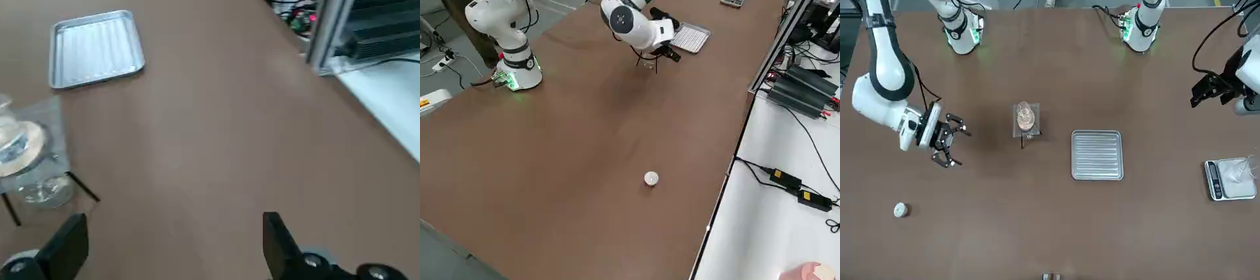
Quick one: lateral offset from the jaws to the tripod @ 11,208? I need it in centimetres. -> 24.6cm left, approximately.
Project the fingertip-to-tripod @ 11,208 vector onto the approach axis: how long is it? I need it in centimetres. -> Approximately 24.2cm.
